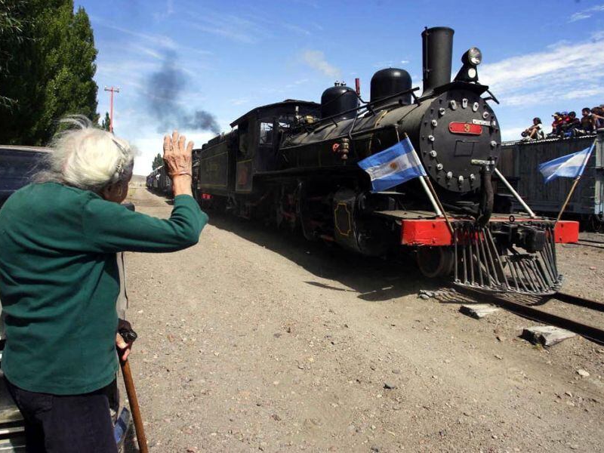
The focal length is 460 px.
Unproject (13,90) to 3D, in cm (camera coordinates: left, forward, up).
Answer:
(698, 1106, 328)

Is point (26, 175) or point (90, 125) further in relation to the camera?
point (26, 175)

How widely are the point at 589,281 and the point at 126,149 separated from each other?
6.95 m

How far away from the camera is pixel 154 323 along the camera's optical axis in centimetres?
456

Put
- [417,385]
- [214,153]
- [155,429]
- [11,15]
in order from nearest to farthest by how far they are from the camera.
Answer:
[155,429] < [417,385] < [11,15] < [214,153]

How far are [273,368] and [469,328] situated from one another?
7.09 feet

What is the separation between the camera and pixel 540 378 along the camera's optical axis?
3.59 meters

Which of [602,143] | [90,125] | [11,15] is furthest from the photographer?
[602,143]

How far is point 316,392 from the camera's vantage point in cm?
335

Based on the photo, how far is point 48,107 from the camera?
43.1ft

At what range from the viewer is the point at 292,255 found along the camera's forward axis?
8.52 metres

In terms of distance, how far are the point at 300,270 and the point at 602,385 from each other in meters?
4.47

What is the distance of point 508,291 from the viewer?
509cm

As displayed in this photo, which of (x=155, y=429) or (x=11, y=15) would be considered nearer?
(x=155, y=429)

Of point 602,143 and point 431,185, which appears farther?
point 602,143

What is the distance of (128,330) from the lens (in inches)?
76.9

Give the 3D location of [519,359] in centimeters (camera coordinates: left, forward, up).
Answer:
(-188, 394, -115)

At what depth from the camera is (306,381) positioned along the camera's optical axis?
11.5ft

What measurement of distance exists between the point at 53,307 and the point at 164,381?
84.7 inches

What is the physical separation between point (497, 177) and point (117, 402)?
640cm

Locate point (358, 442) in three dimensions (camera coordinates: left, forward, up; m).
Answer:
(-0.34, 2.78, -1.31)

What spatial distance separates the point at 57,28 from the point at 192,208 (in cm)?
1520

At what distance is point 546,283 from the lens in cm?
555
